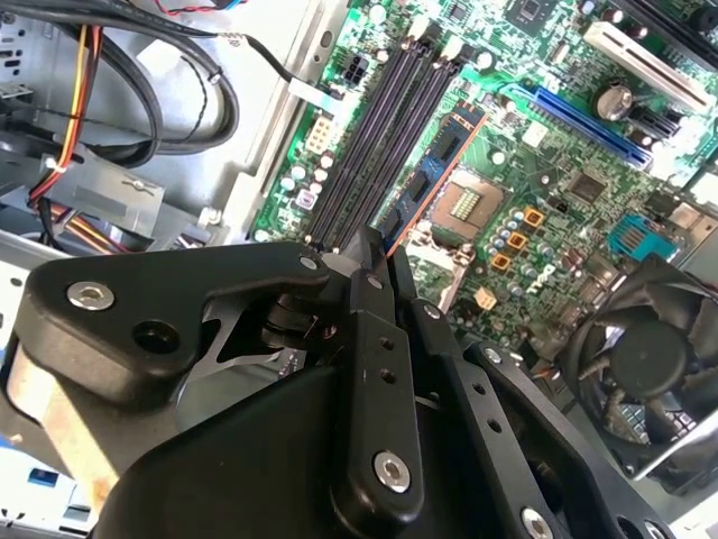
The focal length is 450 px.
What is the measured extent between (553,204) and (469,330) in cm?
11.2

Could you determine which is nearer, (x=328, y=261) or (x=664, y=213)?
(x=328, y=261)

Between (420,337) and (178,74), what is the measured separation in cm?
23.4

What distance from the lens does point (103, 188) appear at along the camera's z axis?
234 millimetres

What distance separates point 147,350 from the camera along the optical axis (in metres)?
0.07

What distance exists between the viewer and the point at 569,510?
0.08m

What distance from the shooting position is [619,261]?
30.2 cm

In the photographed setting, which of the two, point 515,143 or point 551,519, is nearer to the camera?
point 551,519

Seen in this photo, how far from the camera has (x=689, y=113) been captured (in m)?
0.27

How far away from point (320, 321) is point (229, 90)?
0.20m

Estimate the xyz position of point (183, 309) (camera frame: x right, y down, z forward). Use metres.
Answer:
(-0.029, 0.007, 0.075)

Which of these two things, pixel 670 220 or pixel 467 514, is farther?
pixel 670 220

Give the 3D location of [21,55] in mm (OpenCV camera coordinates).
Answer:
(-188, -119, 246)

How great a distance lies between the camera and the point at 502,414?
0.283 feet

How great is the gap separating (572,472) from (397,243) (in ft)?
0.26

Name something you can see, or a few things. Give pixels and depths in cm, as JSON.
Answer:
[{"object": "ram", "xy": [432, 167], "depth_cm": 14.6}, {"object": "black cooling fan", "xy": [645, 358], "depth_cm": 23.9}, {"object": "motherboard", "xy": [527, 146], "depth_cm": 27.8}]

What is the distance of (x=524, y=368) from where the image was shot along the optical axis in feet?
1.10

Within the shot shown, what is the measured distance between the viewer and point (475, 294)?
0.33 meters
